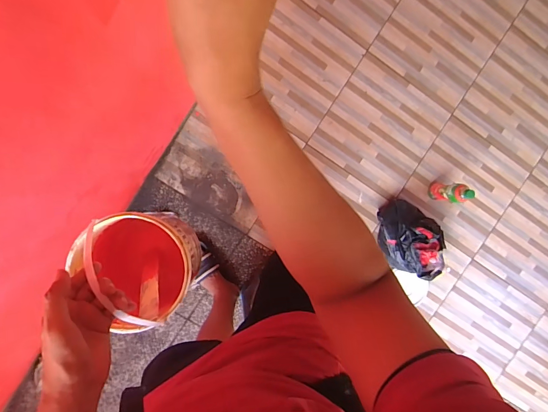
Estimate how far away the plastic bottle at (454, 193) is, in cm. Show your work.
Edges: (428, 190), (475, 195)
True size ≈ 17.1 cm
Apparent size = sqrt((475 - 428)^2 + (195 - 190)^2) = 47 px
Focal length ≈ 360 px
Distance from the camera = focal length * true size / apparent size = 360 * 17.1 / 47 = 131.0 cm
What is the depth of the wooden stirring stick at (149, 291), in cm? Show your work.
Edges: (152, 255), (148, 319)
True size ≈ 11.3 cm
Apparent size = sqrt((152 - 148)^2 + (319 - 255)^2) = 64 px
Distance from the camera = focal length * true size / apparent size = 360 * 11.3 / 64 = 63.6 cm
